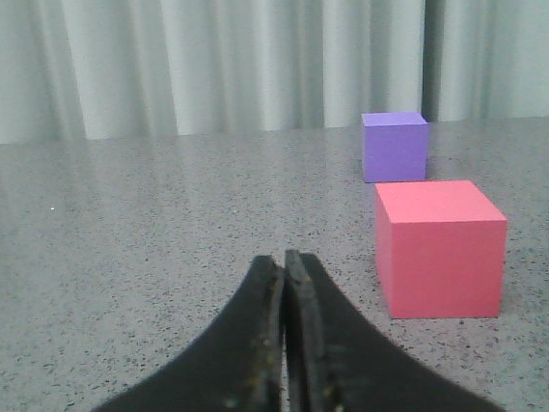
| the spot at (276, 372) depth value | 7.9 cm. |
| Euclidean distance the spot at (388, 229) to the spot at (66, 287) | 22.2 cm. |
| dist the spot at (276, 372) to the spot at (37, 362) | 23.1 cm. |
